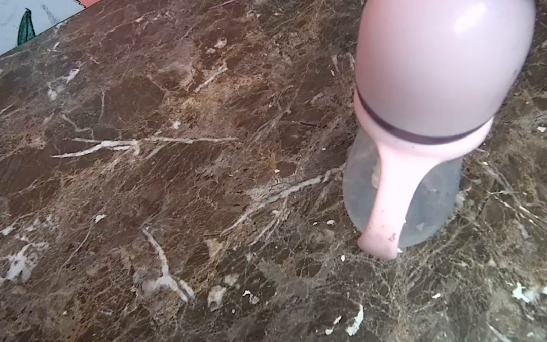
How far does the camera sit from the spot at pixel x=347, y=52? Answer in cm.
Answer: Estimated at 35.9 centimeters.
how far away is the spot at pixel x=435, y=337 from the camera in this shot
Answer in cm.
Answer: About 21.5 centimeters.
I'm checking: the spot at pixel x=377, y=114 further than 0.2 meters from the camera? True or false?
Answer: False
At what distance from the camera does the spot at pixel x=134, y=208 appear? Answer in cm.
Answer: Somewhere near 30.1 centimeters.
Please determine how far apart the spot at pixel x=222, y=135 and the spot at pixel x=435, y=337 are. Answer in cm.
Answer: 23.4 centimeters or so.
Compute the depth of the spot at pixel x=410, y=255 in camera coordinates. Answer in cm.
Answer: 24.4 centimeters from the camera.
